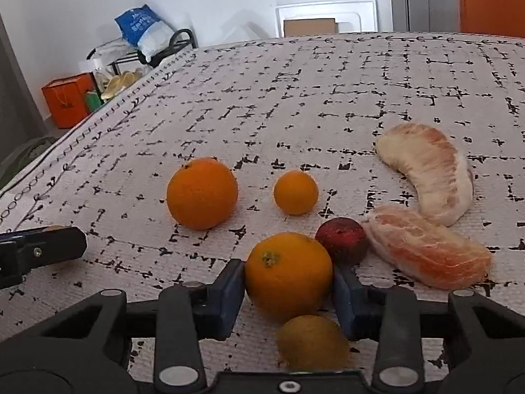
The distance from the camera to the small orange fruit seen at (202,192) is 20 cm.
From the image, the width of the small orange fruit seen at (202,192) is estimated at 4 cm.
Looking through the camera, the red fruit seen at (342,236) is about 17 cm away.
